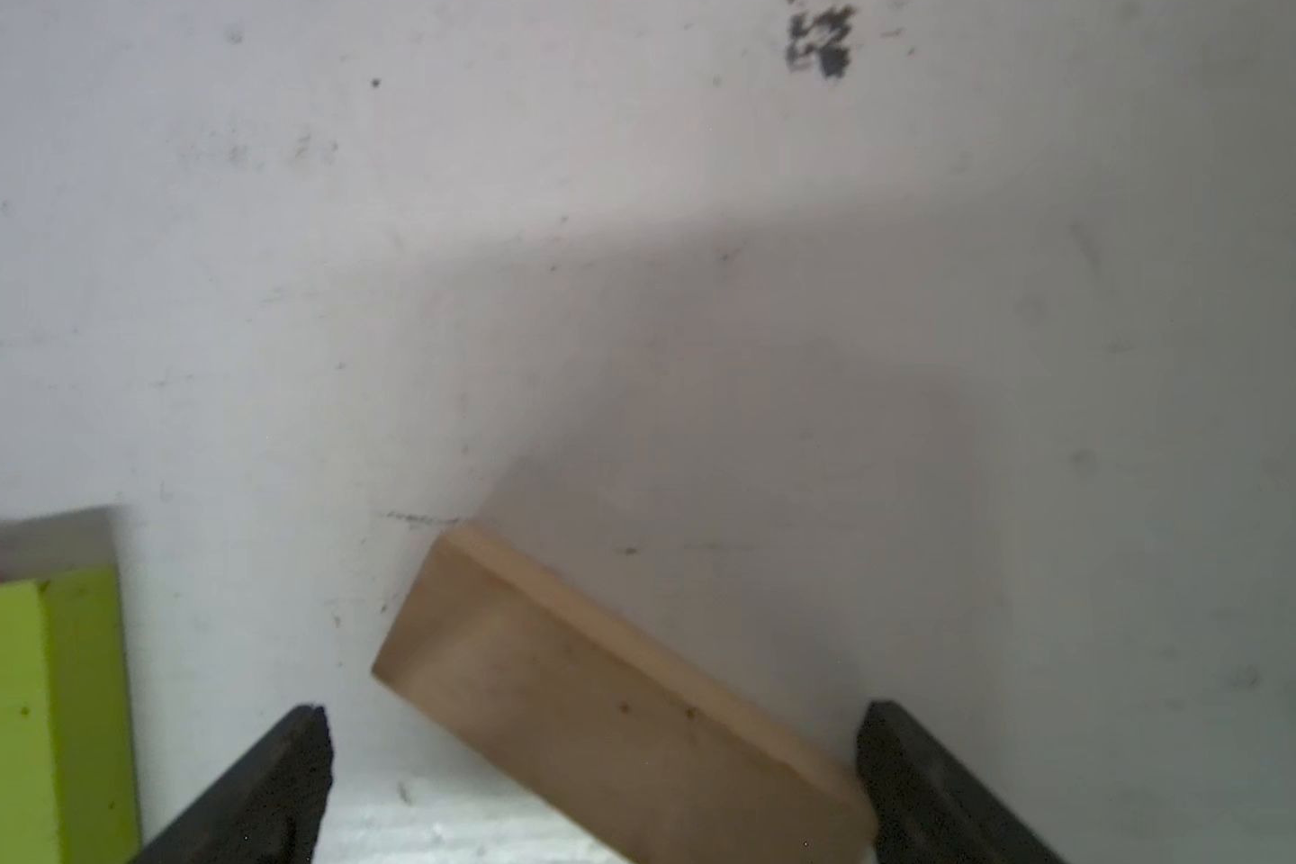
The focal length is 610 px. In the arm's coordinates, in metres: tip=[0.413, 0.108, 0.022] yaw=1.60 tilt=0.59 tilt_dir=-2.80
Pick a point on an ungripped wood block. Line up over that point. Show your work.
Ungripped wood block: pixel (623, 738)
Where the gripper would land: (596, 737)
Error right in the picture ~ 0.005 m
Error up in the picture ~ 0.002 m
Picture right, in the arm's axes = (cos(yaw), sin(yaw)) = (cos(1.60), sin(1.60)) = (-0.029, 1.000)
Picture up, in the arm's axes = (-sin(yaw), cos(yaw)) = (-1.000, -0.029)
Move = error right * picture right + error up * picture up = 0.005 * (-0.029, 1.000) + 0.002 * (-1.000, -0.029) = (-0.002, 0.005) m
Goal = tip + move = (0.413, 0.108) + (-0.002, 0.005) = (0.411, 0.113) m
Length of the move = sqrt((-0.002)**2 + 0.005**2) = 0.005 m
Already lined up (within 0.02 m)? 0.005 < 0.02, so yes
